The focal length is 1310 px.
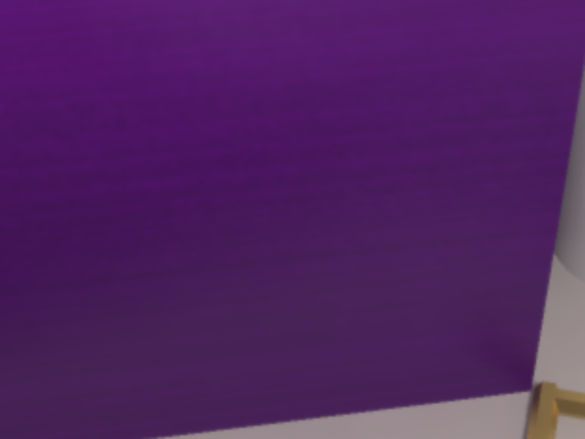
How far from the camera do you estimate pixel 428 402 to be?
1.222 feet

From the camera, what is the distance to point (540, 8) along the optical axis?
297 mm

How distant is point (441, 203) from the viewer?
328 millimetres

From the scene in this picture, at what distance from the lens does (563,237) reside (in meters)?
0.413

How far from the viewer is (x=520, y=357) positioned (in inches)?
14.46

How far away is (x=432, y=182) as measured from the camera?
32.3 centimetres

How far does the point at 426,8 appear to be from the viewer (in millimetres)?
292

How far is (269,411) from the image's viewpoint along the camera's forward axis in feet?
1.194

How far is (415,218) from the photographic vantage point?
1.081 ft
